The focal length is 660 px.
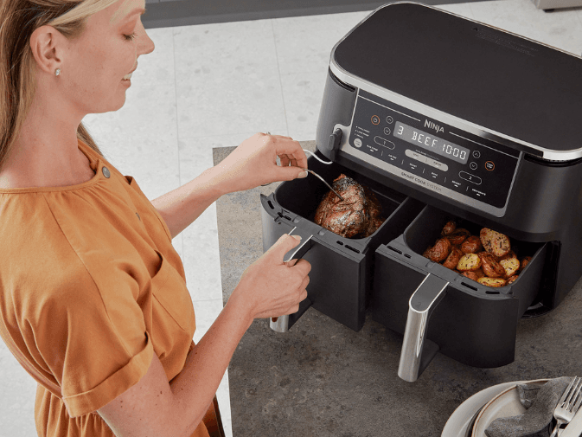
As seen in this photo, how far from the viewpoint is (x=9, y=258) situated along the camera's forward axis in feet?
2.41

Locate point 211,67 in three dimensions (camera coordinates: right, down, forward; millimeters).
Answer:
(-401, -762, 3339)

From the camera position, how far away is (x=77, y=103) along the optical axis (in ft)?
2.60

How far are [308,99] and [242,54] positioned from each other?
19.7 inches

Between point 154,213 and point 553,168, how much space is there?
0.58 metres

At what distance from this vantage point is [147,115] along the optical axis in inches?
123

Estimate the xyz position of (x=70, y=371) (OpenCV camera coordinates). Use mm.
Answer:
(-252, 175, 754)

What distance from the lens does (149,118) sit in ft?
10.2

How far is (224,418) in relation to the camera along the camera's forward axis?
212 centimetres

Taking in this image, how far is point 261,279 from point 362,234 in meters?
0.24

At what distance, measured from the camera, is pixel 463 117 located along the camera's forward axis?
38.9 inches

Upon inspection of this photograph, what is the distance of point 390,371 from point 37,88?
0.67 m

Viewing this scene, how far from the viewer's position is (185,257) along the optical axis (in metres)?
2.55

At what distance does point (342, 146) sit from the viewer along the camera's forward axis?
3.69ft

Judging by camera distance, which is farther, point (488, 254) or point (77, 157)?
point (488, 254)

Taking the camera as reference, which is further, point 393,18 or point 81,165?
point 393,18

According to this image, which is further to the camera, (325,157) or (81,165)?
(325,157)

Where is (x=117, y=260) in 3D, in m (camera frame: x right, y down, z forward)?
(-0.20, 0.05, 0.78)

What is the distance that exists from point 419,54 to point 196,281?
1.56m

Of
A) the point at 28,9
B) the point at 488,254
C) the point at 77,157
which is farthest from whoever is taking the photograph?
the point at 488,254

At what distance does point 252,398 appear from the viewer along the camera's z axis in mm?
1039

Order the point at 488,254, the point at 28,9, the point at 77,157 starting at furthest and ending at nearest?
the point at 488,254
the point at 77,157
the point at 28,9

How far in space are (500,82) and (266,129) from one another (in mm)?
2026
